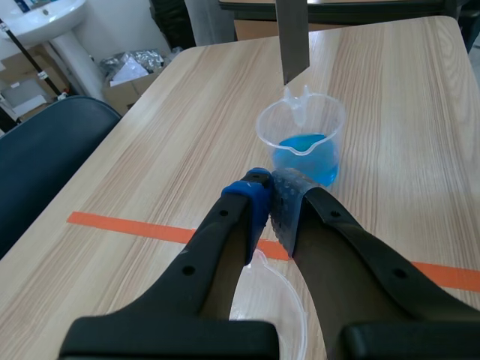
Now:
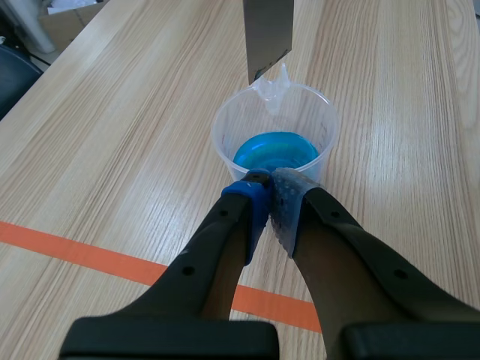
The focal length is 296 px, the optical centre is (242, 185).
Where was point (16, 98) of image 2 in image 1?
[103, 136]
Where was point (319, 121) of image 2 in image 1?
[334, 118]
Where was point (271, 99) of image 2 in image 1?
[298, 108]
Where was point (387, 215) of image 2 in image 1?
[396, 188]
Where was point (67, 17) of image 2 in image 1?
[124, 87]
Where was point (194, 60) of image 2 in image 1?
[237, 97]
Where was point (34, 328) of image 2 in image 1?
[128, 280]
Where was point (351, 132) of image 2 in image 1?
[364, 134]
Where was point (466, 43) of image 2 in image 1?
[457, 63]
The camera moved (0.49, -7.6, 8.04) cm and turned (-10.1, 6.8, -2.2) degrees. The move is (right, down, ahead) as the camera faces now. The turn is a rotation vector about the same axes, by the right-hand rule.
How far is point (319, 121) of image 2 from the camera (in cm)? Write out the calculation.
Same point in image 1: (334, 118)
Lens distortion: small
Corrected for the turn = (334, 118) rotated by (10.1, -6.8, 2.2) degrees = (304, 66)
Disparity in y = 66 - 121 = -55 px
Pixels from centre = 66 - 185 = -119 px
Depth = (focal length * move down - pixels from centre * move ahead) / disparity = (296 * (-7.6) - (-119) * 8.04) / (-55) = (-2249.6 - (-956.76)) / (-55) = -1292.84 / (-55) = 23.5 cm
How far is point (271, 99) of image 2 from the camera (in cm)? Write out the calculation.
Same point in image 1: (298, 108)
Lens distortion: small
Corrected for the turn = (298, 108) rotated by (10.1, -6.8, 2.2) degrees = (269, 52)
Disparity in y = 52 - 99 = -47 px
Pixels from centre = 52 - 185 = -133 px
Depth = (focal length * move down - pixels from centre * move ahead) / disparity = (296 * (-7.6) - (-133) * 8.04) / (-47) = (-2249.6 - (-1069.32)) / (-47) = -1180.28 / (-47) = 25.1 cm
